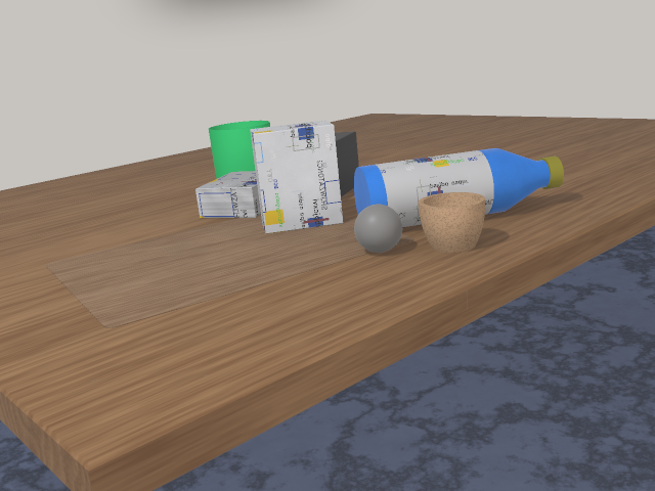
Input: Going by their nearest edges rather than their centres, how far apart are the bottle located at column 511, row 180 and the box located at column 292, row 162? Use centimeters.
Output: 1.6 cm
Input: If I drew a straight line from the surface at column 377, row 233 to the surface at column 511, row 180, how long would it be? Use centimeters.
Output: 15.2 cm
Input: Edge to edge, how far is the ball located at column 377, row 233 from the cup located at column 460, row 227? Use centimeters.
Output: 1.5 cm
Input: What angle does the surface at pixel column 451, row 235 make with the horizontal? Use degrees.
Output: 75°
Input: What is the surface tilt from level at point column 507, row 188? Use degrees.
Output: 86°
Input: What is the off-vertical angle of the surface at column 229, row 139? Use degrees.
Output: 1°
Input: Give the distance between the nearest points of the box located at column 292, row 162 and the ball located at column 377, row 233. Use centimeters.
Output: 8.6 cm
